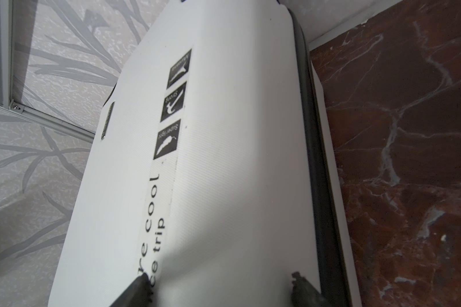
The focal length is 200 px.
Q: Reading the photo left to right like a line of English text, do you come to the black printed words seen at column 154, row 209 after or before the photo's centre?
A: Before.
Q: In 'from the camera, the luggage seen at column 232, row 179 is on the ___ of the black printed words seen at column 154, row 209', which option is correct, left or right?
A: Right.
